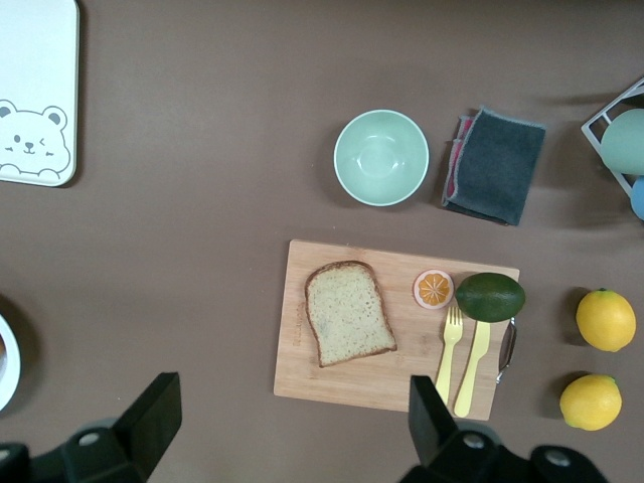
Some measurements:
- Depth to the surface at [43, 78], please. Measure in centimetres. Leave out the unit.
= 54.0
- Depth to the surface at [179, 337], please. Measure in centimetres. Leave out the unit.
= 59.2
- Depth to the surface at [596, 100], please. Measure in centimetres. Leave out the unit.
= 53.4
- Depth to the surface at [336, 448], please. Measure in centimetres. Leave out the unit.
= 61.1
